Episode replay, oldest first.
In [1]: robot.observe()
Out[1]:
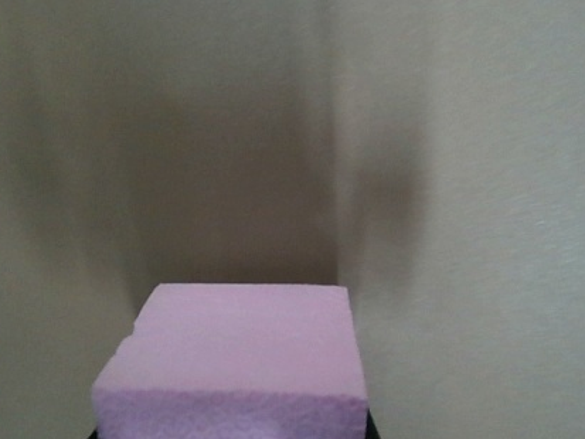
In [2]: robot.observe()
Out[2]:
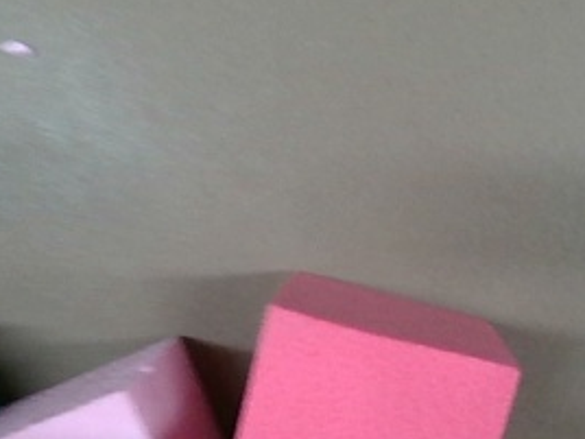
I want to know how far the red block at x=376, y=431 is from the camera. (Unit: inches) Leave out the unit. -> 7.7
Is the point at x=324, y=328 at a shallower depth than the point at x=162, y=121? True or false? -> True
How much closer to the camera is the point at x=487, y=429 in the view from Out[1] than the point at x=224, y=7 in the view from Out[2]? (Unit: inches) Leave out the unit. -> 2.5
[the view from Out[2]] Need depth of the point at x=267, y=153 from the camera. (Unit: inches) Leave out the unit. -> 10.0
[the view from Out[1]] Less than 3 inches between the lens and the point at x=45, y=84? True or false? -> False
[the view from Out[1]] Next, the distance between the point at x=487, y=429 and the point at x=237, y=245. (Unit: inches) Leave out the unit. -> 4.2
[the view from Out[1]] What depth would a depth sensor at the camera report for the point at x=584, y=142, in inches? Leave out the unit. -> 6.3
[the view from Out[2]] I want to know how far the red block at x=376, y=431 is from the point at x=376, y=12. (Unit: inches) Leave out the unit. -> 4.8
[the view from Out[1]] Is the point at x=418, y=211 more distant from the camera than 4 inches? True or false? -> True
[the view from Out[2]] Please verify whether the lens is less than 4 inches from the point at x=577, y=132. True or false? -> False
